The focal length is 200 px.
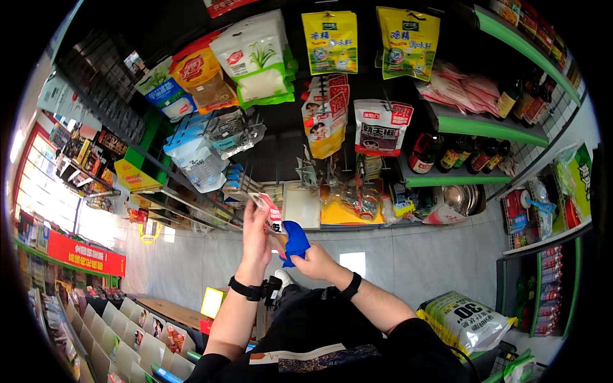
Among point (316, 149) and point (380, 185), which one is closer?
point (316, 149)

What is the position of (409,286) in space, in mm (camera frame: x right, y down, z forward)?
(717, 658, 1115)

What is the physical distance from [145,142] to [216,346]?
65.0cm

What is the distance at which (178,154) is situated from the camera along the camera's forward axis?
0.597 m

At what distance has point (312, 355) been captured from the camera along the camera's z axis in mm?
210

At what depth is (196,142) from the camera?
59.6 cm

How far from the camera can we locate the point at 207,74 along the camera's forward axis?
0.374 m

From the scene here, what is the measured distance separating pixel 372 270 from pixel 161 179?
53.10 inches

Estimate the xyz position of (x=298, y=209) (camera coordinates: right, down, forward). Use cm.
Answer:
(-4.6, 12.2, 130.4)

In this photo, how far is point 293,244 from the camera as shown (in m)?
0.374

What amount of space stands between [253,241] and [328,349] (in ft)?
0.806

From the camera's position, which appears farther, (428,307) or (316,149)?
(428,307)

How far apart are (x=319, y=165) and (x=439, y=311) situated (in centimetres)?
114.4

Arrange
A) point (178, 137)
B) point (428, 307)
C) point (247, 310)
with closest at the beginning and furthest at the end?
point (247, 310) < point (178, 137) < point (428, 307)

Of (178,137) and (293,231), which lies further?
(178,137)

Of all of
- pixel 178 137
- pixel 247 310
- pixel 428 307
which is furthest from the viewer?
pixel 428 307

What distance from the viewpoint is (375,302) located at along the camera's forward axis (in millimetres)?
343

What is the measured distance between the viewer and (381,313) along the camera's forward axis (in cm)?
32.9

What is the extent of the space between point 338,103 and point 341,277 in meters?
0.464

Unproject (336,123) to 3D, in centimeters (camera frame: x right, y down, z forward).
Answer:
(9.4, -21.3, 58.5)

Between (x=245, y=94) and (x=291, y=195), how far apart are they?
38.17 inches

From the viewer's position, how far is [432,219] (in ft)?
3.351

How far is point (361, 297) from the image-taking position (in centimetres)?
35.5
